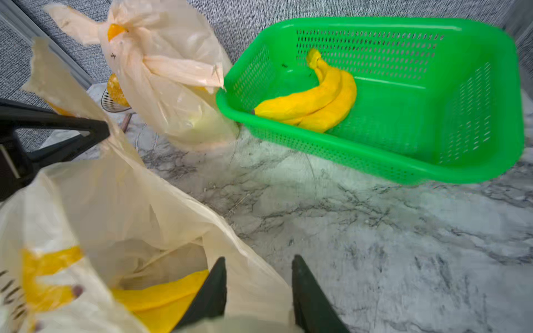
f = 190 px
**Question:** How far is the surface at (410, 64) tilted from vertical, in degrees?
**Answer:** approx. 8 deg

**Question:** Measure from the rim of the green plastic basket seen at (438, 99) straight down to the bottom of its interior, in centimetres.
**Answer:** approx. 9.8 cm

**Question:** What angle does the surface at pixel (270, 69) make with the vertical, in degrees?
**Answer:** approx. 12 deg

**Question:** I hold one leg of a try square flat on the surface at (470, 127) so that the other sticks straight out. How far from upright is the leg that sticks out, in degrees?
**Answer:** approx. 77 deg

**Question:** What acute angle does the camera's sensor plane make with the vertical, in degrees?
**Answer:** approx. 57 deg

